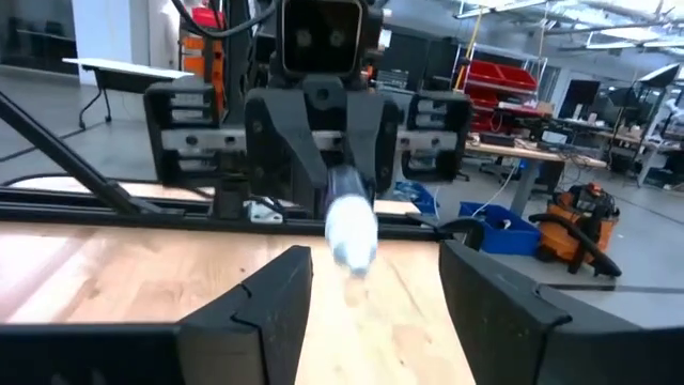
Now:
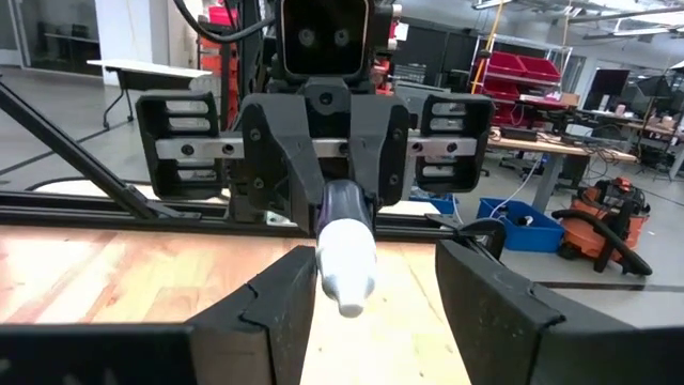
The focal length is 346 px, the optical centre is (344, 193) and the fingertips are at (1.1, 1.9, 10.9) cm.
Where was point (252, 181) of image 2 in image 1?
[254, 170]
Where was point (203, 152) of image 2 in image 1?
[206, 142]
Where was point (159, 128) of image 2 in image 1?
[163, 120]
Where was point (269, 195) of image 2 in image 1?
[269, 183]
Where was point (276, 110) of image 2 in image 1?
[277, 104]
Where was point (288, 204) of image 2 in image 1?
[289, 189]
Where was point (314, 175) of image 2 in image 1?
[317, 162]
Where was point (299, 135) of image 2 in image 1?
[300, 127]
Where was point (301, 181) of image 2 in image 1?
[305, 167]
